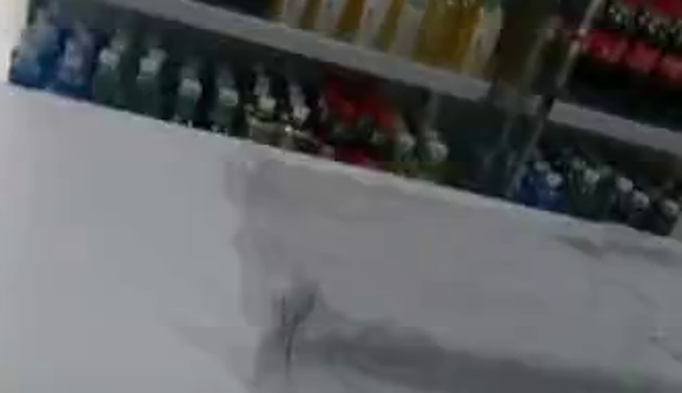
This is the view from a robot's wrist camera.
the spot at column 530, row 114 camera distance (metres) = 1.252
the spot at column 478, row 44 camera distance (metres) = 1.318
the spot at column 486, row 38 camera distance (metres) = 1.315
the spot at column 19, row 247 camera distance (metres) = 0.326
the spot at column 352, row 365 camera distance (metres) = 0.329
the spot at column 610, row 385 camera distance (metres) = 0.385
